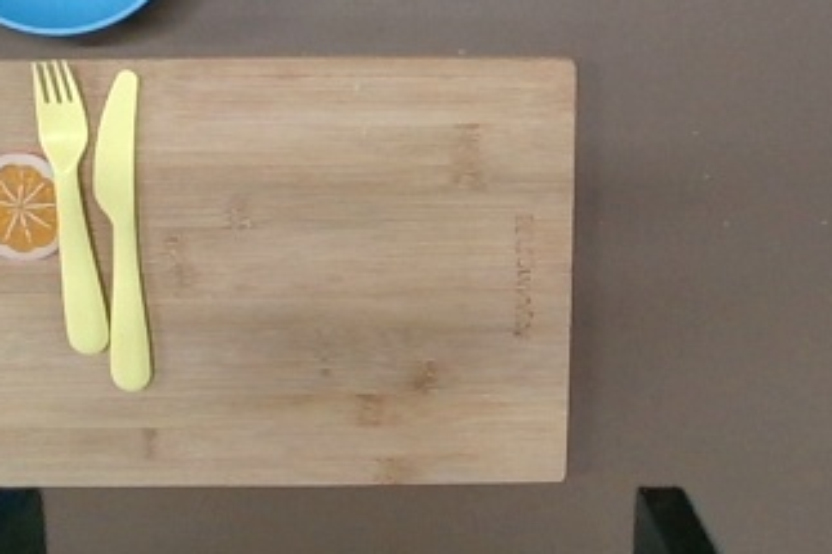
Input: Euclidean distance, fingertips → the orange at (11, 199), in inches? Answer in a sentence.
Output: The straight-line distance between the gripper tips and the orange at (11, 199) is 16.3 in.
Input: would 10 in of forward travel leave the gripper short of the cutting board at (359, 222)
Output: Yes
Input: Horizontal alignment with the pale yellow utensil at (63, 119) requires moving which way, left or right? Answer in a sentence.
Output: The side of the gripper that the pale yellow utensil at (63, 119) is on is the left.
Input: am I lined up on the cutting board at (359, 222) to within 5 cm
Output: Yes
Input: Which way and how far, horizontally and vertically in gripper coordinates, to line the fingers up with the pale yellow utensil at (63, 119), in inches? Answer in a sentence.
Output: The alignment correction needed for the pale yellow utensil at (63, 119) in the tool frame is 6.6 in to the left and 1.5 in up.
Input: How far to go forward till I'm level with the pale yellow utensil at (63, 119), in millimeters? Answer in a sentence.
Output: Only counting the approach direction, the pale yellow utensil at (63, 119) is forward of the fingertip plane by 361 mm.
